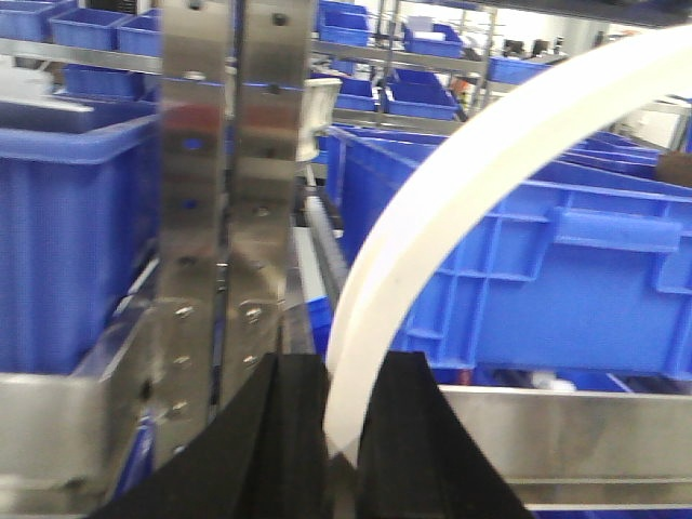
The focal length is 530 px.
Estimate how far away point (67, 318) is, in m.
0.355
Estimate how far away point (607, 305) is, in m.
0.454
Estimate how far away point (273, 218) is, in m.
0.441
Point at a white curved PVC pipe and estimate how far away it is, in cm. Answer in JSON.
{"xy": [453, 185], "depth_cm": 9.0}
